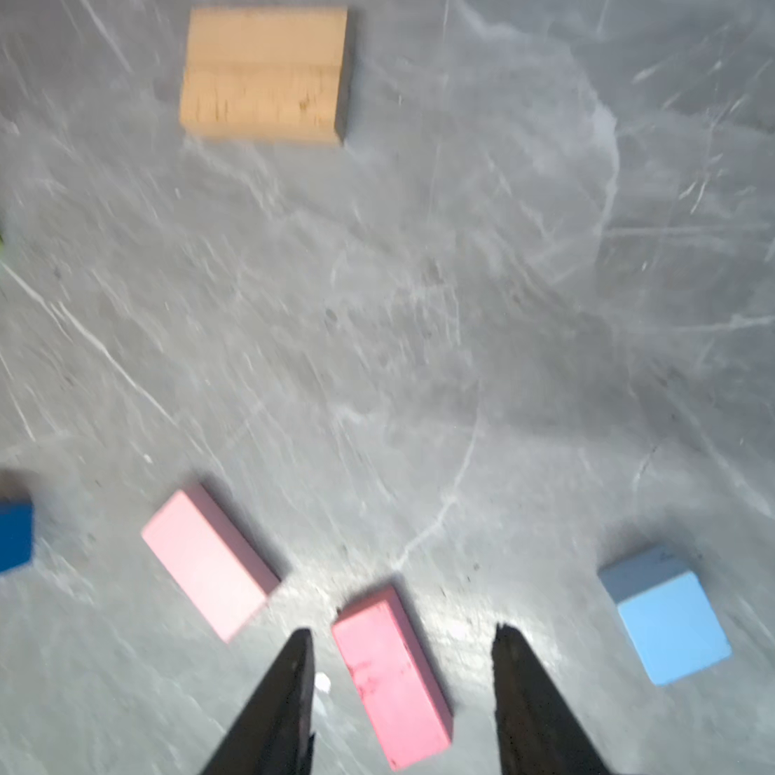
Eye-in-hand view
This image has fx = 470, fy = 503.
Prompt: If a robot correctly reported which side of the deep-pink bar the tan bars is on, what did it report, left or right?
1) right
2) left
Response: 2)

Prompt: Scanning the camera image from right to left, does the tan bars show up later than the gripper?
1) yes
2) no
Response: 1)

